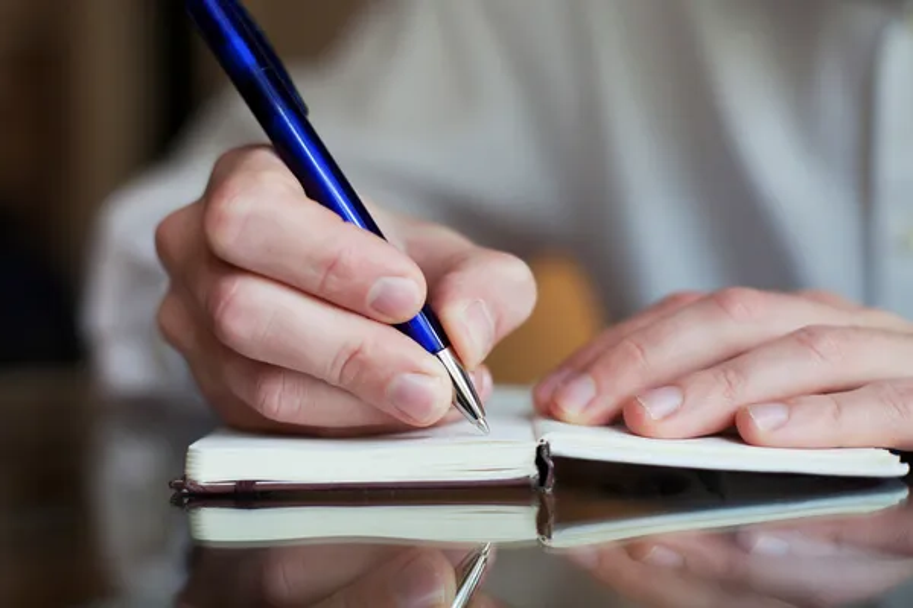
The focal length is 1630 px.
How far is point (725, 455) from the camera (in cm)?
42.0
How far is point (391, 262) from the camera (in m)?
0.43
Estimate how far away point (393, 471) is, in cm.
41.7
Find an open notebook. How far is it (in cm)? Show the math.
Position in the image: (489, 456)
Edges: (184, 468), (897, 456)
Apparent size = √((897 - 184)² + (468 - 456)²) = 713 px
Physical size ≈ 18.3 cm
Depth = focal length · physical size / apparent size = 1630 · 18.3 / 713 = 41.8 cm
